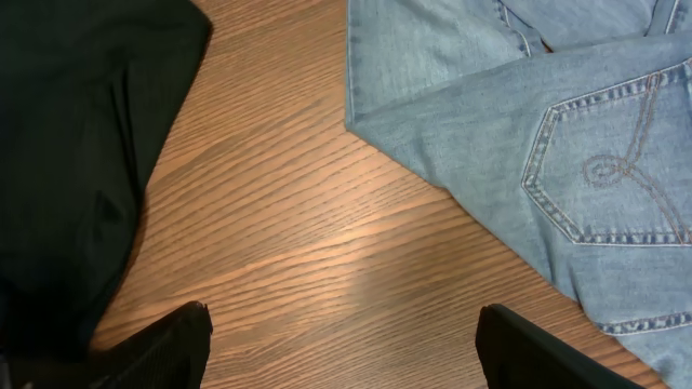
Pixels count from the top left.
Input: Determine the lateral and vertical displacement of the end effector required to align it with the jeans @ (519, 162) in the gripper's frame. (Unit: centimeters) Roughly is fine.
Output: 14 to the right, 2 down
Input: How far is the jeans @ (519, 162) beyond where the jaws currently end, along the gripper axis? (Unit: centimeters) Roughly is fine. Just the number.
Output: 19
